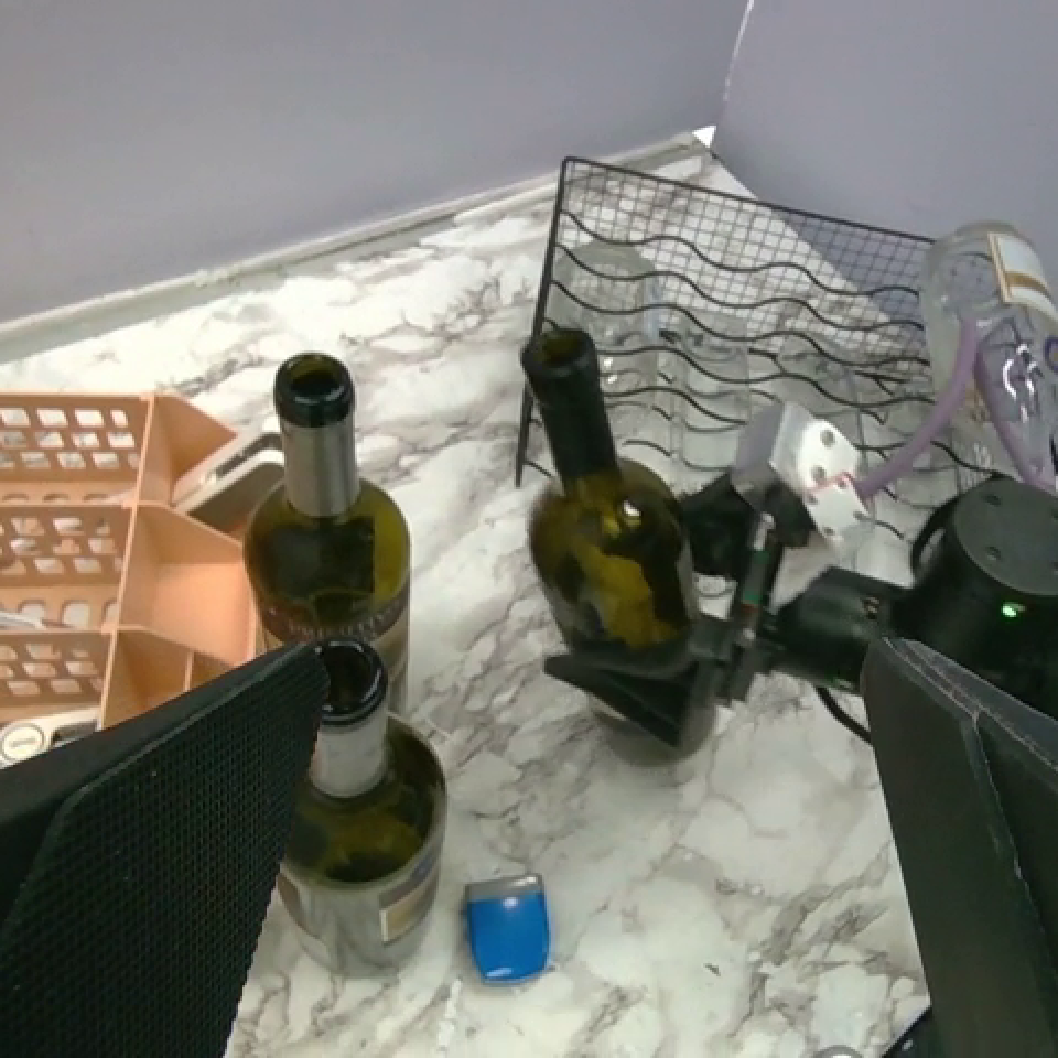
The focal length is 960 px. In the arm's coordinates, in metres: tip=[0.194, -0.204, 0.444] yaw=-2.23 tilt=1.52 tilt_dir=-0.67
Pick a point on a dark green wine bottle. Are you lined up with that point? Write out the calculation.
Dark green wine bottle: pixel (607, 541)
Spot straight below the gripper: below the picture
Gap right in the picture ≈ 0.039 m
Gap up in the picture ≈ 0.176 m
Picture right, in the arm's axes = (cos(yaw), sin(yaw)) = (cos(-2.23), sin(-2.23)) = (-0.612, -0.790)
Picture up, in the arm's axes = (-sin(yaw), cos(yaw)) = (0.790, -0.612)
Move = gap right · picture right + gap up · picture up = 0.039 · (-0.612, -0.790) + 0.176 · (0.790, -0.612) = (0.115, -0.139) m
Target = tip + move = (0.194, -0.204) + (0.115, -0.139) = (0.309, -0.343) m
Distance to move = √(0.115² + (-0.139)²) = 0.180 m
Lined up (within 0.02 m)? 0.180 ≥ 0.02, so no
